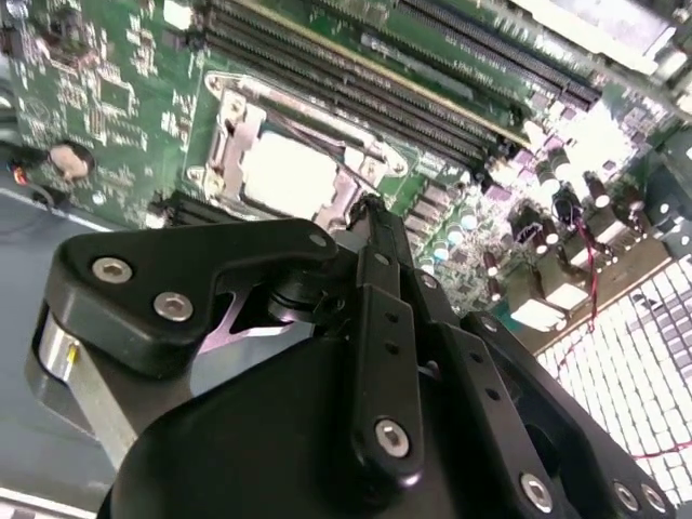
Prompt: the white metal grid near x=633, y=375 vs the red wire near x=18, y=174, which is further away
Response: The red wire

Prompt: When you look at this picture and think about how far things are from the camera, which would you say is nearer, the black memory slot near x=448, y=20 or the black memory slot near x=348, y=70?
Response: The black memory slot near x=448, y=20

